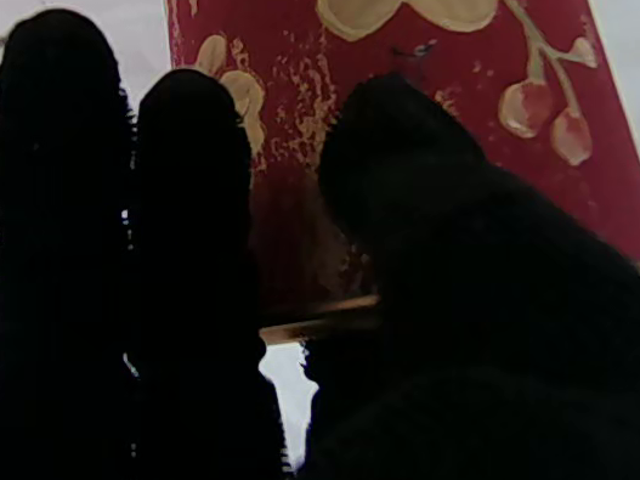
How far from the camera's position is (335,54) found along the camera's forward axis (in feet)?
0.379

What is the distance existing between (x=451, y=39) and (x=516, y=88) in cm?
1.3

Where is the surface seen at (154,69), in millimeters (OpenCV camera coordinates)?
(-86, -90, 336)

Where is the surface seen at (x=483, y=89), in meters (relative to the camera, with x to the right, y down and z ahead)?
(0.025, -0.025, 0.115)

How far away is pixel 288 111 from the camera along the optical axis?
11.7 cm

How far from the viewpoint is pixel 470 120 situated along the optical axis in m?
0.113

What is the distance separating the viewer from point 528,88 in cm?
11.8

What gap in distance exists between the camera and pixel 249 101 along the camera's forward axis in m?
0.121

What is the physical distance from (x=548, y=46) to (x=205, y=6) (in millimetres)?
62

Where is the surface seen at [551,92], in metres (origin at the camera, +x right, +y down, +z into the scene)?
(0.037, -0.025, 0.120)

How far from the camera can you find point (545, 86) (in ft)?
0.393

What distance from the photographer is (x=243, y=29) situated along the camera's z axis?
12.3 centimetres

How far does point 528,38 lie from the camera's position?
0.396ft

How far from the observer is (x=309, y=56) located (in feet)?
0.383
